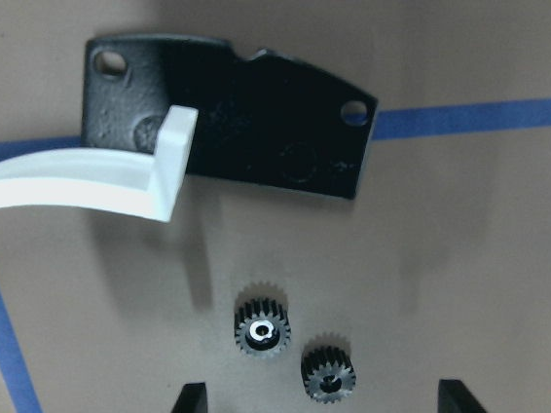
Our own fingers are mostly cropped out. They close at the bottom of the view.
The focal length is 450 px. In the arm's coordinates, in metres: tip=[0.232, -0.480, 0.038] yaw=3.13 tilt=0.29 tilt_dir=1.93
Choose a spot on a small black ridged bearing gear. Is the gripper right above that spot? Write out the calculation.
Small black ridged bearing gear: pixel (260, 323)
Where the gripper would land: (303, 330)
Offset right in the picture ≈ -0.020 m
Offset up in the picture ≈ 0.011 m
Picture right, in the arm's axes = (cos(yaw), sin(yaw)) = (cos(3.13), sin(3.13)) = (-1.000, 0.012)
Picture up, in the arm's axes = (-sin(yaw), cos(yaw)) = (-0.012, -1.000)
Move = offset right · picture right + offset up · picture up = -0.020 · (-1.000, 0.012) + 0.011 · (-0.012, -1.000) = (0.020, -0.011) m
New position = tip + move = (0.232, -0.480) + (0.020, -0.011) = (0.252, -0.491) m
Distance to move = √(0.020² + (-0.011)²) = 0.023 m
Lined up (within 0.02 m)? 0.023 ≥ 0.02, so no
